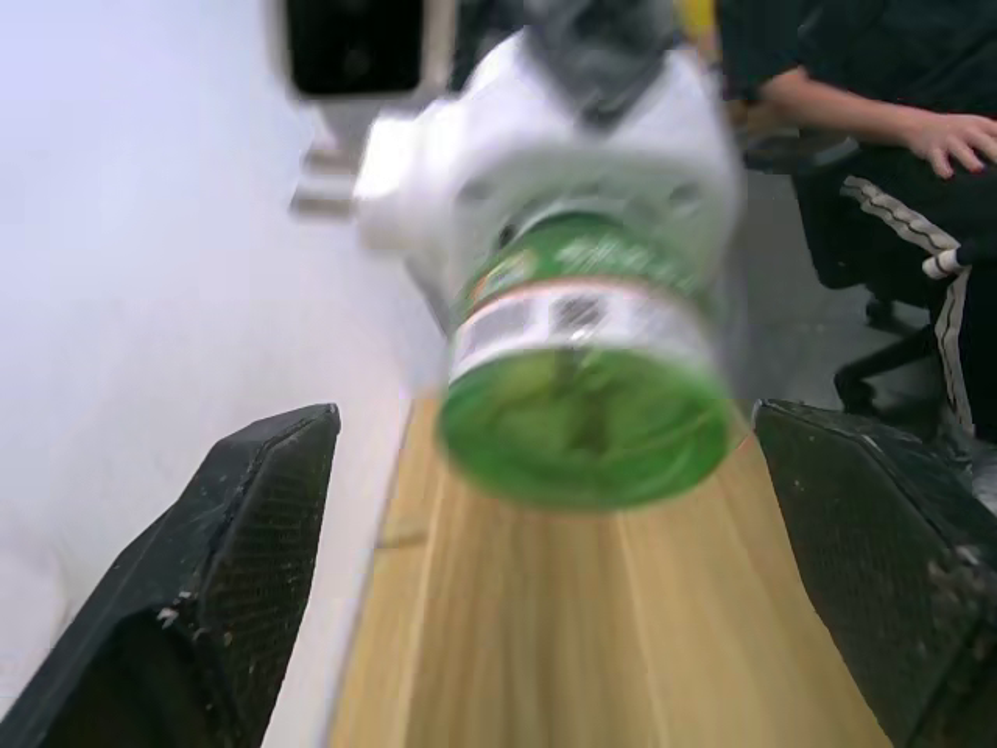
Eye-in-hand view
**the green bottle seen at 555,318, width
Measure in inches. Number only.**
1.6

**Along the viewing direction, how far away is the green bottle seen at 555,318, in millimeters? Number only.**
88

